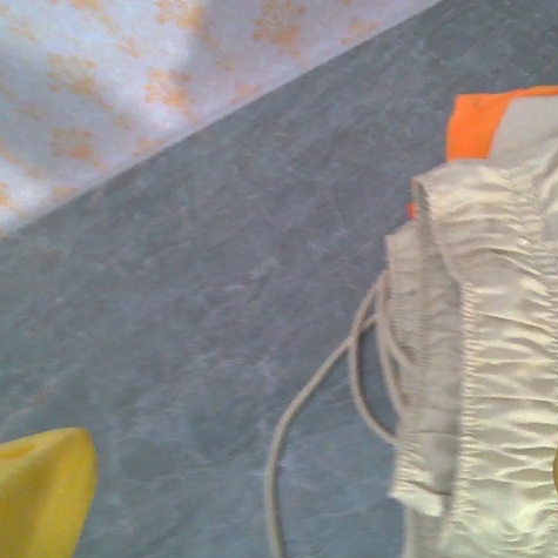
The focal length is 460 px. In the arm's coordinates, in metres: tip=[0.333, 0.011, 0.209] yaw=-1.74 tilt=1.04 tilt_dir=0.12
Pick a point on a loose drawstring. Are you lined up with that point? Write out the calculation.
Loose drawstring: pixel (274, 493)
Where the gripper would land, going straight down: (441, 490)
Error right in the picture ≈ -0.126 m
Error up in the picture ≈ 0.009 m
Picture right, in the arm's axes = (cos(yaw), sin(yaw)) = (cos(-1.74), sin(-1.74)) = (-0.168, -0.986)
Picture up, in the arm's axes = (-sin(yaw), cos(yaw)) = (0.986, -0.168)
Move = error right * picture right + error up * picture up = -0.126 * (-0.168, -0.986) + 0.009 * (0.986, -0.168) = (0.030, 0.123) m
Goal = tip + move = (0.333, 0.011) + (0.030, 0.123) = (0.363, 0.134) m
Length of the move = sqrt(0.030^2 + 0.123^2) = 0.127 m
Lined up (within 0.02 m)? 0.127 >= 0.02, so no
